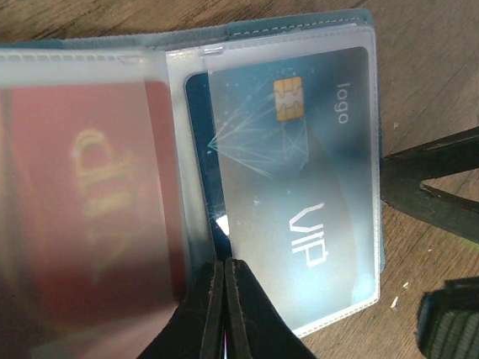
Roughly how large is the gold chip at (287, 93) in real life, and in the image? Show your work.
Physical span ~ 1.1 cm
Edge pixels: (286, 78), (291, 118)
Span in the image = sqrt((291 - 286)**2 + (118 - 78)**2) = 40 px
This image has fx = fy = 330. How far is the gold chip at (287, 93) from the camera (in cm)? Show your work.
Depth = focal length * physical span / span in the image = 330 * 1.1 / 40 = 9.1 cm
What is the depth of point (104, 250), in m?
0.07
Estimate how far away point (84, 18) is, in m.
0.07
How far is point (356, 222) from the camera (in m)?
0.11
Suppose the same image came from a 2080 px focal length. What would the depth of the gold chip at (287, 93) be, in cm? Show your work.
Depth = focal length * physical span / span in the image = 2080 * 1.1 / 40 = 57.2 cm
